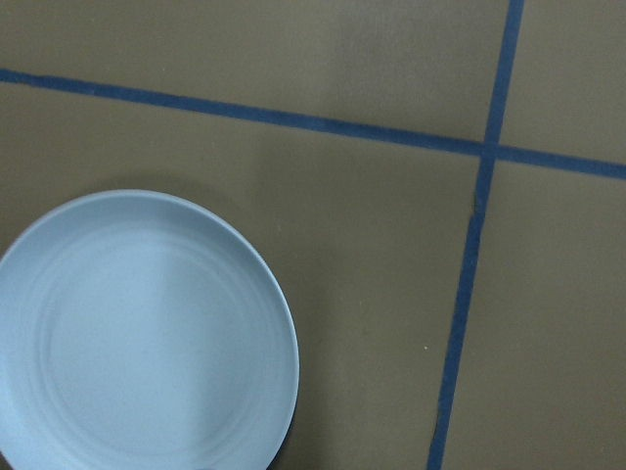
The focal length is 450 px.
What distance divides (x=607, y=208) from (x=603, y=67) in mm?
96

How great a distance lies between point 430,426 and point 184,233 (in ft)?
0.716

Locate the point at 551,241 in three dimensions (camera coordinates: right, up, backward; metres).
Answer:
(0.162, -0.005, -0.309)

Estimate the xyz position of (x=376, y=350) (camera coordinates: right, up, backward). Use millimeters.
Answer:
(44, -82, -318)

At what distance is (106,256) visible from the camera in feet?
1.044

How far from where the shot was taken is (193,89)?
0.325m

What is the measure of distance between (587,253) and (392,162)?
14.6 cm

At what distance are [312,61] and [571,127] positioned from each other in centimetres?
18.3

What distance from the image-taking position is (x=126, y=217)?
31.1 cm

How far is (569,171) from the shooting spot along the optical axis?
1.009 ft

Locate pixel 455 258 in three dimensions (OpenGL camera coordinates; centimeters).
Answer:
(9.8, -1.8, -31.3)

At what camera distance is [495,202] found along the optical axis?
1.020 ft

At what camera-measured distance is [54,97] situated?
1.088 ft

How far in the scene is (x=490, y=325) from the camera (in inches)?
12.30

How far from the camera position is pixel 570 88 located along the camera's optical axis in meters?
0.307

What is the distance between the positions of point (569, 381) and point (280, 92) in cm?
28.3

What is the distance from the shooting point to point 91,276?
32.0 cm

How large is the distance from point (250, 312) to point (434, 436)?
0.155m
